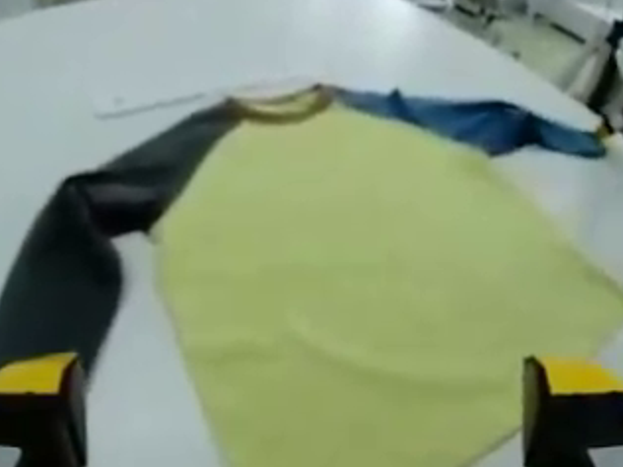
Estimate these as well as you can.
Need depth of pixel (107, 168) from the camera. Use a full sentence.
The estimated depth of pixel (107, 168) from the camera is 36.4 cm.
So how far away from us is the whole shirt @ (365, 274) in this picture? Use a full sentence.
The whole shirt @ (365, 274) is at a depth of 31.8 cm.
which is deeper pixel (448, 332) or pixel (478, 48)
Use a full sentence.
Of pixel (448, 332) and pixel (478, 48), the one farther from the camera is pixel (478, 48).
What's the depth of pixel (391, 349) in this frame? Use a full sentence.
The depth of pixel (391, 349) is 27.6 cm.
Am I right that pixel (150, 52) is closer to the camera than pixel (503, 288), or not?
No
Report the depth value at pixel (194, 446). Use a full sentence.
The z-distance from the camera to pixel (194, 446) is 21.8 cm.
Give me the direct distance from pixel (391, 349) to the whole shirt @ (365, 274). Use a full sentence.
Pixel (391, 349) and the whole shirt @ (365, 274) are 6.6 cm apart.
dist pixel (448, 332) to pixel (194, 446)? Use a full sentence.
As the crow flies, pixel (448, 332) to pixel (194, 446) is 18.9 cm.
